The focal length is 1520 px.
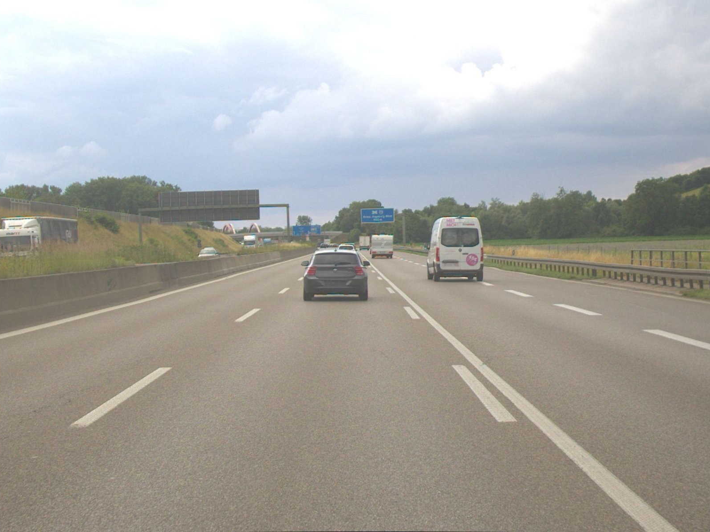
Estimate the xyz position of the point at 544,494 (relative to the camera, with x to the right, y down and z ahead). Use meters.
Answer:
(1.17, 1.40, 9.33)

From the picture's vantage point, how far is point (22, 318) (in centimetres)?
2915

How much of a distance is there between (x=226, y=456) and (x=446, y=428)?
97.8 inches

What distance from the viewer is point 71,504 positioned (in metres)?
9.08

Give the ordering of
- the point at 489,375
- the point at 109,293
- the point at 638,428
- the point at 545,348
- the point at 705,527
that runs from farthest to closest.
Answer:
1. the point at 109,293
2. the point at 545,348
3. the point at 489,375
4. the point at 638,428
5. the point at 705,527

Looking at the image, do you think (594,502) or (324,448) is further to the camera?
(324,448)

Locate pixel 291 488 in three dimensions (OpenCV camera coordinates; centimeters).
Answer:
(-40, 140, 960)

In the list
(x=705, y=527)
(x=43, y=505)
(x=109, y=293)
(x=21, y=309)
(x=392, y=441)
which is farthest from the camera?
(x=109, y=293)

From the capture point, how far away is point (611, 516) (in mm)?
8593

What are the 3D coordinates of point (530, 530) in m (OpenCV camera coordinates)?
(0.94, 1.41, 8.14)

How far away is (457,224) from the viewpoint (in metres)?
60.7

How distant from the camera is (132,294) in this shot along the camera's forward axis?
4294 cm

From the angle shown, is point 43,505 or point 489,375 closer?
point 43,505

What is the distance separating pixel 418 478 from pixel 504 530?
1860 mm

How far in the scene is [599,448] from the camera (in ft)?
37.7

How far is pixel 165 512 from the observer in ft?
28.4

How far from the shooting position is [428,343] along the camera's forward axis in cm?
2378

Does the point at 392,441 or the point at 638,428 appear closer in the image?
the point at 392,441

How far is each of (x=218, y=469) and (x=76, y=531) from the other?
2235 mm

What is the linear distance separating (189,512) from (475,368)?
10.5 metres

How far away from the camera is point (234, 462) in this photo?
35.3ft

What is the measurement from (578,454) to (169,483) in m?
3.15

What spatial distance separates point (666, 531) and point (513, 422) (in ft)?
16.4
